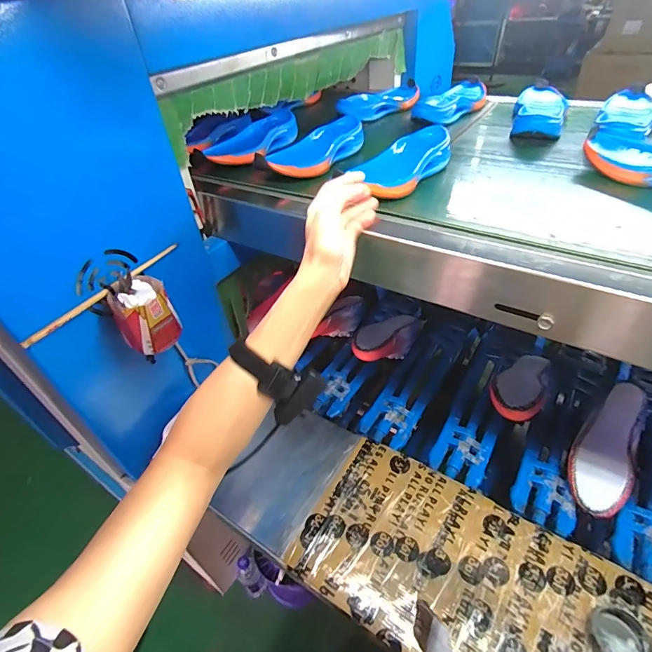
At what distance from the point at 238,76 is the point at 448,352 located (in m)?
0.673

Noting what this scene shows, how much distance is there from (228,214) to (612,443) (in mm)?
734

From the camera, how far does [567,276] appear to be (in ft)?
1.281

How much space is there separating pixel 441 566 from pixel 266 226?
606 millimetres

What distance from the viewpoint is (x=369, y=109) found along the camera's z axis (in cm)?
84.3

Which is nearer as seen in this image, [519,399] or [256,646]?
[519,399]

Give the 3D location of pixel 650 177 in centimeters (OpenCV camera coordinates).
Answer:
(43.5, -19.9, 52.1)

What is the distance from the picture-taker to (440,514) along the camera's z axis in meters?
0.587

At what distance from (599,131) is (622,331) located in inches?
13.56

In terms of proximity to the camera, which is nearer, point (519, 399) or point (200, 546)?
point (519, 399)

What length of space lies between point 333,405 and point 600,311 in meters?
0.519

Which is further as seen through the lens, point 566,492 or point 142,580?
point 566,492

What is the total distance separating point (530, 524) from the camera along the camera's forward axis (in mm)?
563

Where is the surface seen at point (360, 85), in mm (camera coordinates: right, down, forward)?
(101, -698, 1127)

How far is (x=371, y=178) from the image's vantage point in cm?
60.5

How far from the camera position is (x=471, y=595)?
509mm

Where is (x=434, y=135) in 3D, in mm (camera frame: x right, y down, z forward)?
(177, -311, 636)

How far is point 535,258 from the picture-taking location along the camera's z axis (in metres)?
0.411

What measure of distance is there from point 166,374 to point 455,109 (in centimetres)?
75.6

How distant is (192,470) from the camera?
367 millimetres

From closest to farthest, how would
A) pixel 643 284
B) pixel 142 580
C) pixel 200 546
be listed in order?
1. pixel 142 580
2. pixel 643 284
3. pixel 200 546

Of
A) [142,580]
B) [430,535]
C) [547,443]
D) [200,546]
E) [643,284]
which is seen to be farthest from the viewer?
[200,546]

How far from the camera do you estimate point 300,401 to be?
1.453 ft
